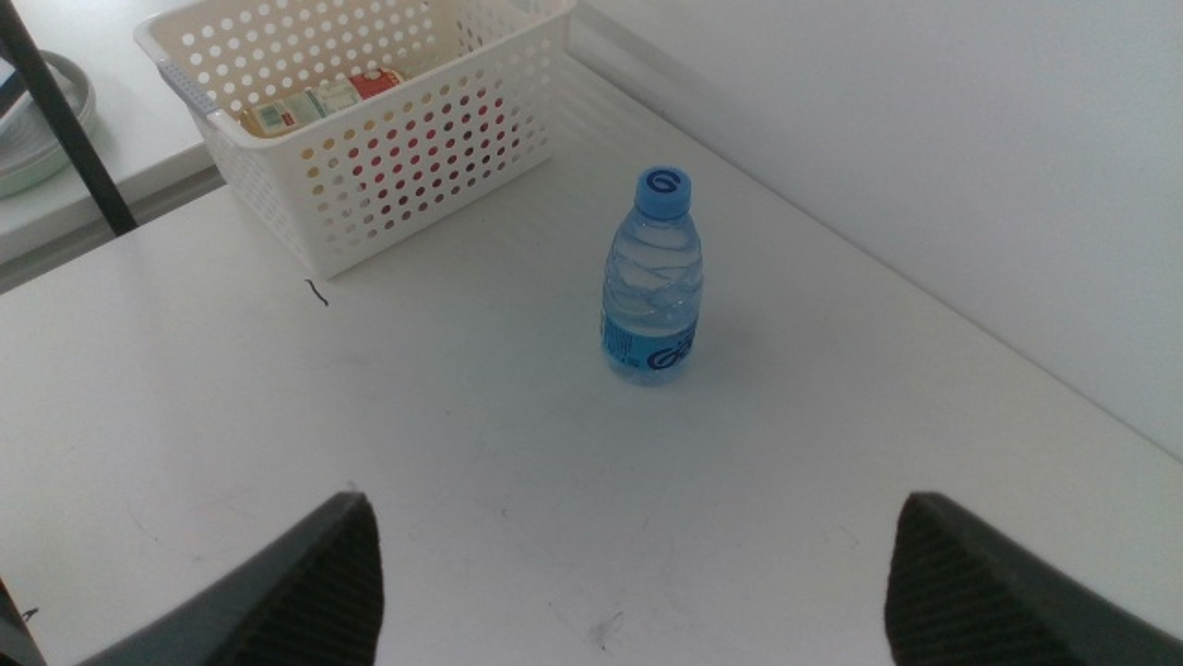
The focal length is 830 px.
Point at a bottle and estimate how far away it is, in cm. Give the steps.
Pixel: (651, 278)
Endpoints: (606, 267), (703, 273)
Apparent size = √((703 - 606)² + (273 - 267)²) = 97 px
Real size ≈ 6.1 cm
Depth = focal length × real size / apparent size = 830 × 6.1 / 97 = 52.2 cm
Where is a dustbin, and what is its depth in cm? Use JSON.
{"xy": [400, 176], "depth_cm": 61.9}
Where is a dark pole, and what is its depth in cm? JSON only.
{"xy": [67, 137], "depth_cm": 59.9}
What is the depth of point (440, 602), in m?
0.50
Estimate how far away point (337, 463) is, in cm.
55.2
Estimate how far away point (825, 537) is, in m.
0.54
